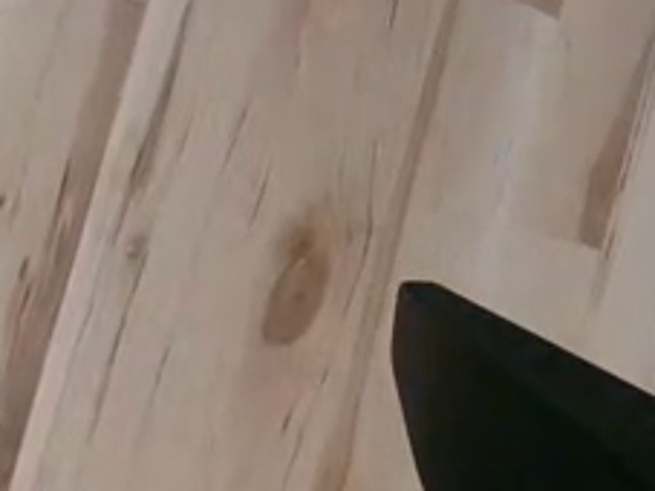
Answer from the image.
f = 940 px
The camera sees point (33, 258) at a depth of 0.218 meters.
Point (402, 472) lies at roughly 0.295 meters from the camera.
The z-distance from the camera to point (160, 4) is 0.227 meters.
